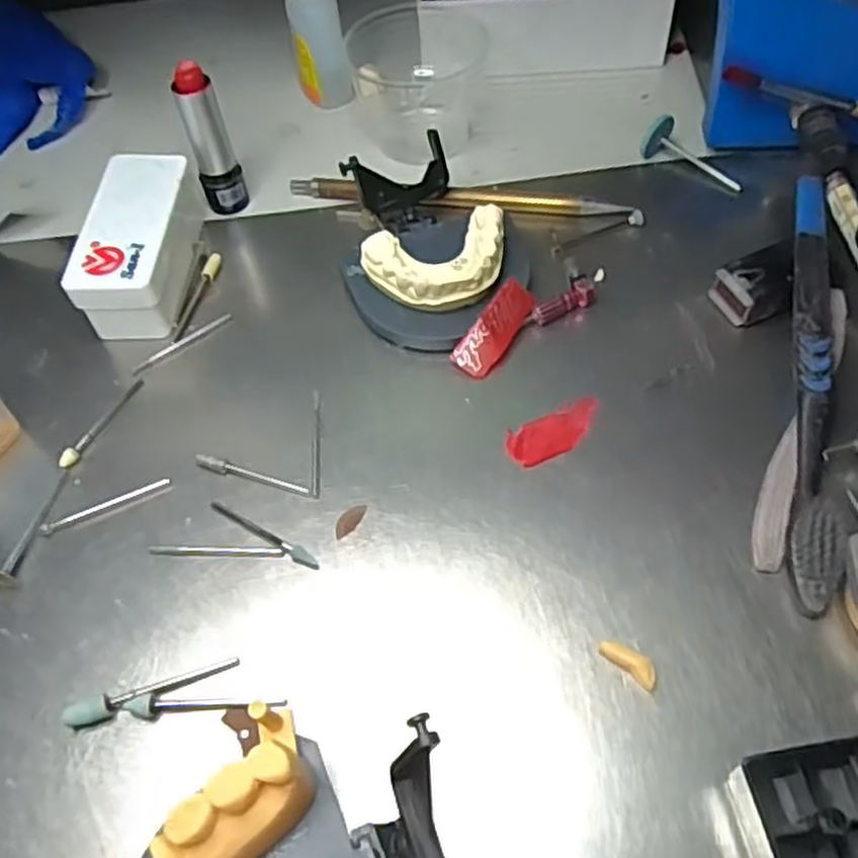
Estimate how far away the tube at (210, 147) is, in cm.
33.3
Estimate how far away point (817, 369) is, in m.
0.256
